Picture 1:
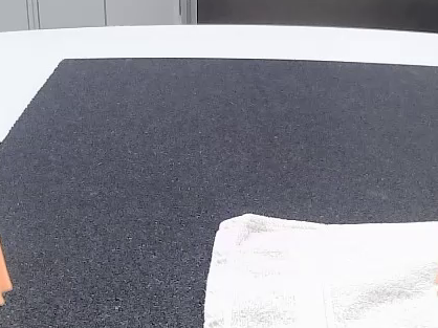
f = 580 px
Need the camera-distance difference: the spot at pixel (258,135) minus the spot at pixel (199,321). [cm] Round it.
That's about 26 cm.
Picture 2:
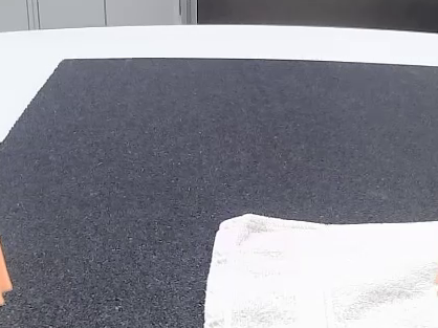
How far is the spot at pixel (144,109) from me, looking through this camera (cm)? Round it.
Roughly 70 cm.
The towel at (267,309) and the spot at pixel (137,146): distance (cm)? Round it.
approx 28 cm
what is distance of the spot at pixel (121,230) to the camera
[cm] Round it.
Roughly 47 cm from the viewpoint.
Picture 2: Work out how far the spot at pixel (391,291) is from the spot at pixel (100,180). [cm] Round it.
Close to 29 cm.
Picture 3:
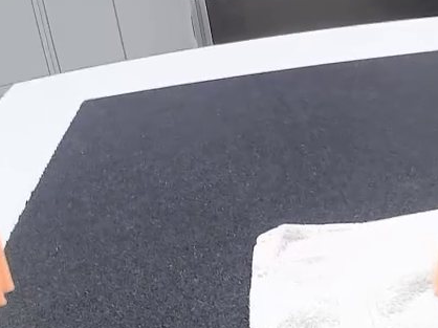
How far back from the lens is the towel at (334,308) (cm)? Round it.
Approximately 39 cm.
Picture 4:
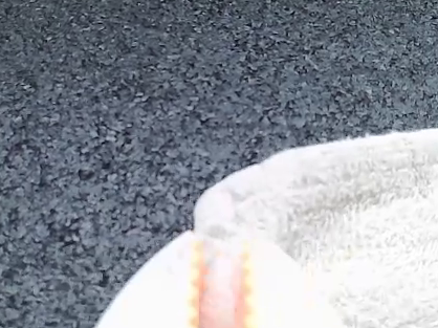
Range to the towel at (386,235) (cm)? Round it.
The depth is 12 cm.
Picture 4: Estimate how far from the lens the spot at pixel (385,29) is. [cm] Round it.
Looks like 16 cm.
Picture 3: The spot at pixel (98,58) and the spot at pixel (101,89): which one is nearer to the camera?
The spot at pixel (101,89), by the look of it.
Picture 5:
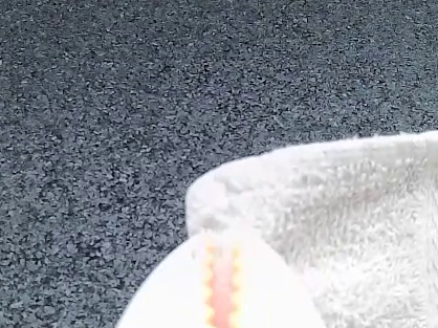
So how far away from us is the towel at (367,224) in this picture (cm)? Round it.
Close to 16 cm.
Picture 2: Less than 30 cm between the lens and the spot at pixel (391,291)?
Nope
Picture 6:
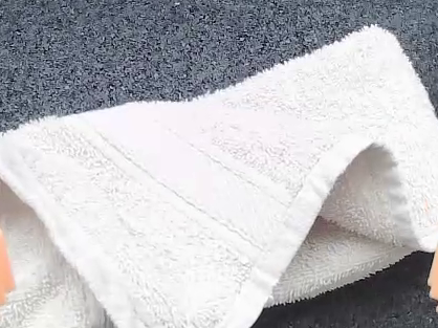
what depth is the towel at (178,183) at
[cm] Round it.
20 cm or so.
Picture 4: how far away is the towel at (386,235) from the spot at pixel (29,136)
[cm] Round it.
My estimate is 9 cm.
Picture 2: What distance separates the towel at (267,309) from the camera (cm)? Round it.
39 cm from the camera.
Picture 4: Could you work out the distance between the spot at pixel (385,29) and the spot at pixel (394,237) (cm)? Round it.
Roughly 7 cm.
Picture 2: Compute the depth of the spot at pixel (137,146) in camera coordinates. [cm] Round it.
61 cm, roughly.
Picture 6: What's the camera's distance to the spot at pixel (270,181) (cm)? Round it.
It's about 20 cm away.
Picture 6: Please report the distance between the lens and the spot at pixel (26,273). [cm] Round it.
Roughly 18 cm from the viewpoint.
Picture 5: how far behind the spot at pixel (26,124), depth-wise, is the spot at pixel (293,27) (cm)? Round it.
Something like 3 cm.
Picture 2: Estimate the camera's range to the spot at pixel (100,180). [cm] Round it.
I'd estimate 54 cm.
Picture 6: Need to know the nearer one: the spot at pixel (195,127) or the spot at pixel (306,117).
The spot at pixel (195,127).
